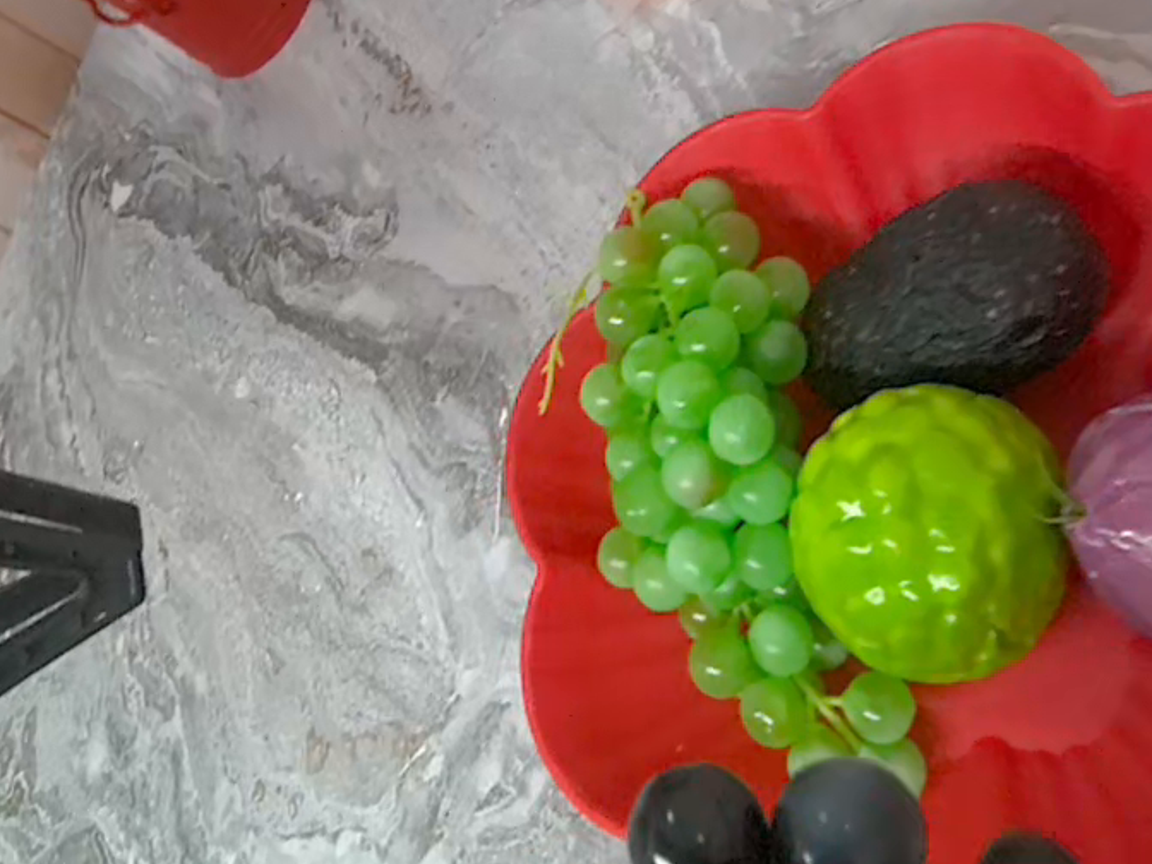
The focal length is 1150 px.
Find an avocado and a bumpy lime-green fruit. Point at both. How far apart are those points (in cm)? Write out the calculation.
Avocado: pixel (960, 299), depth ≈ 31.7 cm
Bumpy lime-green fruit: pixel (926, 491), depth ≈ 29.2 cm
Difference across the image ≈ 4.9 cm
Depth difference = 31.7 − 29.2 = 2.5 cm
Total distance = √(difference across the image² + depth difference²) = √(4.9² + 2.5²) = 5.5 cm
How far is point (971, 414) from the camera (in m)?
0.30
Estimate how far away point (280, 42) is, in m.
0.63
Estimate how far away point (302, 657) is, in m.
0.49
